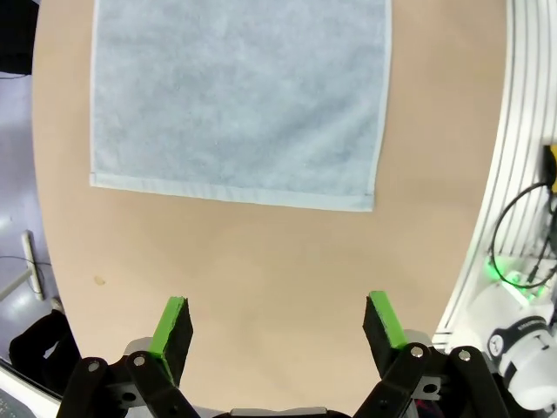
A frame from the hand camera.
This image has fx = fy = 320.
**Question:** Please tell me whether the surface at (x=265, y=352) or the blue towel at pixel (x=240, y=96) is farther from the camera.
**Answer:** Farther: the surface at (x=265, y=352)

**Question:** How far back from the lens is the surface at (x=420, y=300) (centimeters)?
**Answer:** Its depth is about 37.3 centimeters.

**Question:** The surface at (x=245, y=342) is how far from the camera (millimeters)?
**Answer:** Roughly 425 millimeters.

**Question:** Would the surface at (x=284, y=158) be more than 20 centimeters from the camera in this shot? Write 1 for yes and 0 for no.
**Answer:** 1

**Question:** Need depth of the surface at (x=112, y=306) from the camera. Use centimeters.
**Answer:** Roughly 42.9 centimeters.

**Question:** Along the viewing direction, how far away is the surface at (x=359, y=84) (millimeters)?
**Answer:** That's 294 millimeters.

